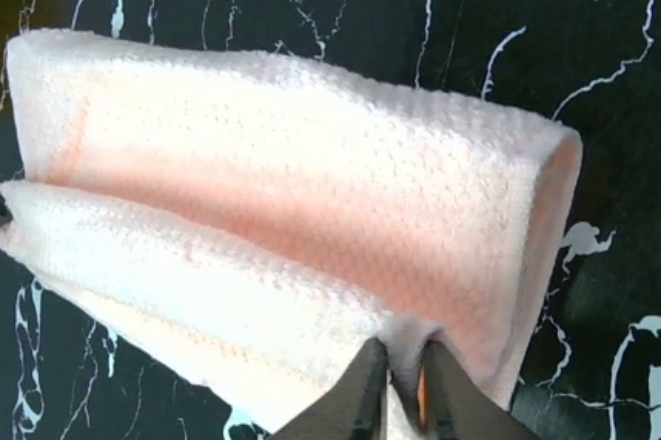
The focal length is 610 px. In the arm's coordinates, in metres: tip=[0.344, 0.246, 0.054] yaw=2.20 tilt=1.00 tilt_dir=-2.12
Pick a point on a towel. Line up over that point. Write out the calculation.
Towel: pixel (256, 213)
Spot straight below the gripper: (404, 355)
Offset right in the image ~ -0.069 m
Offset up in the image ~ 0.043 m
Image right, in the arm's axes = (cos(yaw), sin(yaw)) = (cos(2.20), sin(2.20)) = (-0.589, 0.808)
Image up, in the arm's axes = (-sin(yaw), cos(yaw)) = (-0.808, -0.589)
Move = offset right * image right + offset up * image up = -0.069 * (-0.589, 0.808) + 0.043 * (-0.808, -0.589) = (0.006, -0.081) m
Goal = tip + move = (0.344, 0.246) + (0.006, -0.081) = (0.350, 0.165) m
Distance to move = sqrt(0.006**2 + (-0.081)**2) = 0.081 m
Lined up before the move (within 0.02 m)? 0.081 >= 0.02, so no
